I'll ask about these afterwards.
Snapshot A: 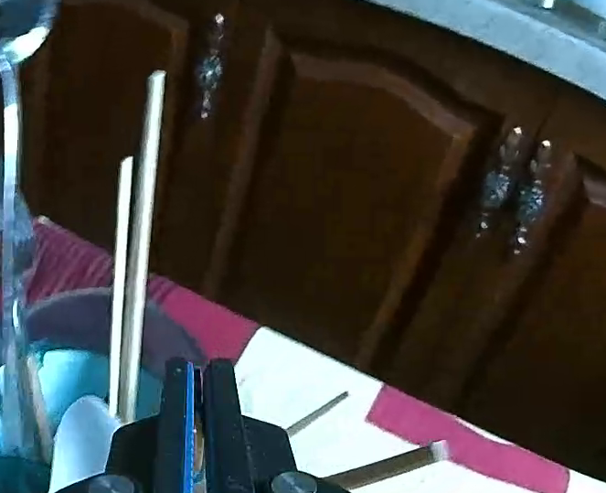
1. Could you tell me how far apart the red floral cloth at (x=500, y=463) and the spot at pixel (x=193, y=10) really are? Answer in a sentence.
The actual distance between the red floral cloth at (x=500, y=463) and the spot at pixel (x=193, y=10) is close to 636 millimeters.
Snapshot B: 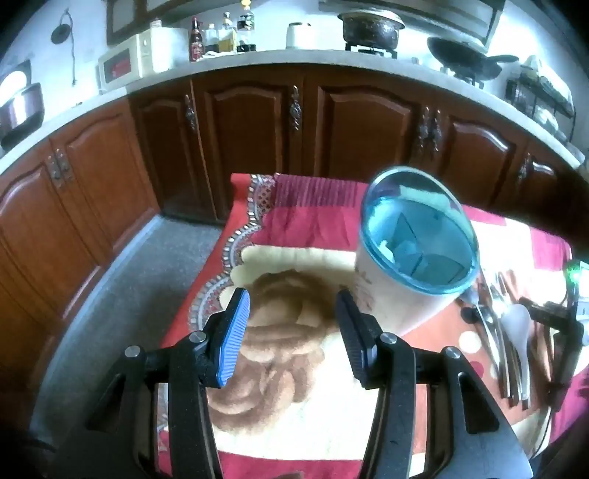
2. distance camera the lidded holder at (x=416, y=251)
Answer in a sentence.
Judging by eye, the lidded holder at (x=416, y=251) is 216 millimeters from the camera.
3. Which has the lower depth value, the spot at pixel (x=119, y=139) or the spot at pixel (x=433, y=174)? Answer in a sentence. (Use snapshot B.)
Between the spot at pixel (x=119, y=139) and the spot at pixel (x=433, y=174), the one closer to the camera is the spot at pixel (x=433, y=174).
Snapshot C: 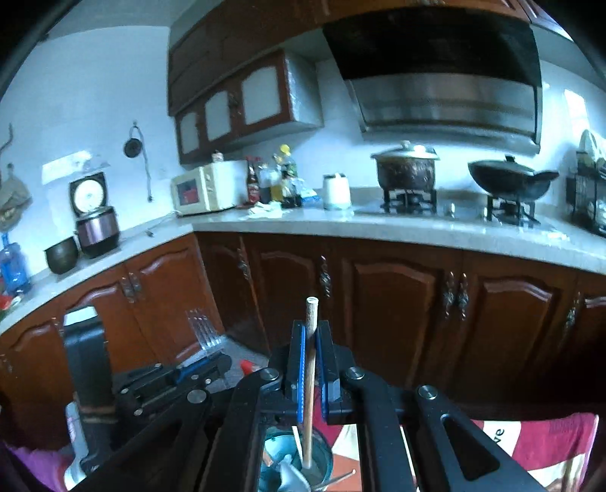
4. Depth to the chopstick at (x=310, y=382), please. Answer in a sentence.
From where the picture was taken, the chopstick at (x=310, y=382) is about 114 millimeters away.
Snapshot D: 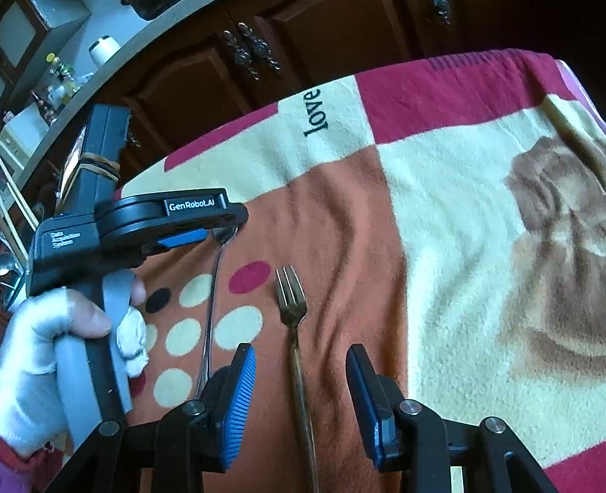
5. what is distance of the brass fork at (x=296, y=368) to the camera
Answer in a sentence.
The brass fork at (x=296, y=368) has a depth from the camera of 152 millimeters.
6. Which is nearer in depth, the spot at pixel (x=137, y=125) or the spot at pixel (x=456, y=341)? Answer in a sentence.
Of the spot at pixel (x=137, y=125) and the spot at pixel (x=456, y=341), nearest the camera position is the spot at pixel (x=456, y=341).
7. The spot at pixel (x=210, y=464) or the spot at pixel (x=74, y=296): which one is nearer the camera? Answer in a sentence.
Depth-wise, of the spot at pixel (x=210, y=464) and the spot at pixel (x=74, y=296), the nearer is the spot at pixel (x=210, y=464).
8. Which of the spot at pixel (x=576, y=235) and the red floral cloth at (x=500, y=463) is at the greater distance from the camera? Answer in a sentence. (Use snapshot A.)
Seen from the camera, of the spot at pixel (x=576, y=235) and the red floral cloth at (x=500, y=463) the further one is the spot at pixel (x=576, y=235).
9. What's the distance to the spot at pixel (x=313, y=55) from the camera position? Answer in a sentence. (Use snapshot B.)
The spot at pixel (x=313, y=55) has a depth from the camera of 468 millimeters.
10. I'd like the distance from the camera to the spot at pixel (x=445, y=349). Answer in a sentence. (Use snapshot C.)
From where the picture was taken, the spot at pixel (x=445, y=349) is about 621 millimeters away.
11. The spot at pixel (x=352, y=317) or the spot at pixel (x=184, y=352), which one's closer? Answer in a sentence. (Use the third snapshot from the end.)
Weighing the spot at pixel (x=184, y=352) against the spot at pixel (x=352, y=317) for camera distance, the nearer is the spot at pixel (x=184, y=352).
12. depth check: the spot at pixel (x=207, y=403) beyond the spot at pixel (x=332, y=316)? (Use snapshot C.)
No.
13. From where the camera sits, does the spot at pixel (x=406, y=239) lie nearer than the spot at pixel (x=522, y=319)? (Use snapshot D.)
No.
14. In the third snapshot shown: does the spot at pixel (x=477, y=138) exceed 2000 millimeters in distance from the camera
No.
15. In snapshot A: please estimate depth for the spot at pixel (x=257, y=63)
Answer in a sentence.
The spot at pixel (x=257, y=63) appears at a camera distance of 698 millimeters.
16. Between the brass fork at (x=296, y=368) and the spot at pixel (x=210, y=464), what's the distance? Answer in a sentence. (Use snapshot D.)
The spot at pixel (x=210, y=464) lies at a distance from the brass fork at (x=296, y=368) of about 96 millimeters.
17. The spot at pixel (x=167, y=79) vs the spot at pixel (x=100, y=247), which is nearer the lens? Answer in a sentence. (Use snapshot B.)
Between the spot at pixel (x=167, y=79) and the spot at pixel (x=100, y=247), the lens is nearest to the spot at pixel (x=167, y=79).
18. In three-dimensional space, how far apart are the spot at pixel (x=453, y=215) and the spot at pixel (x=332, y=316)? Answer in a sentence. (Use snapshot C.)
A straight line from the spot at pixel (x=453, y=215) to the spot at pixel (x=332, y=316) would be 542 millimeters long.
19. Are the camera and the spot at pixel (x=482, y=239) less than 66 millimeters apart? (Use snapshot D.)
No.
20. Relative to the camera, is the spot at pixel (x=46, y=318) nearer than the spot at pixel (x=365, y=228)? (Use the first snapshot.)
Yes.
